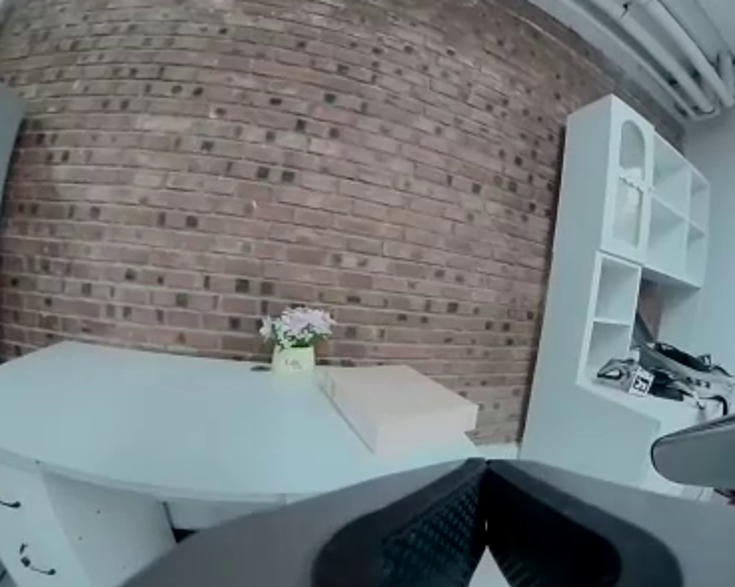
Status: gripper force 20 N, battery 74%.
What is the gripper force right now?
20 N
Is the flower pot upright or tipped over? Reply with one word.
Upright
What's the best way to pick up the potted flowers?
Grip the pot gently, not the blooms.
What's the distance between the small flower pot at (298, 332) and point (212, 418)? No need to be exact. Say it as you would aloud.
thirty-two centimetres
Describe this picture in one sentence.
A pot of pale flowers and a flat, light-coloured box sit on a white desk against a brick wall, with a white shelving unit to the right and a dark gripper in the foreground.
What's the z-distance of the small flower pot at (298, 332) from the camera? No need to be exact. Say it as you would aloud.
eighty-five centimetres
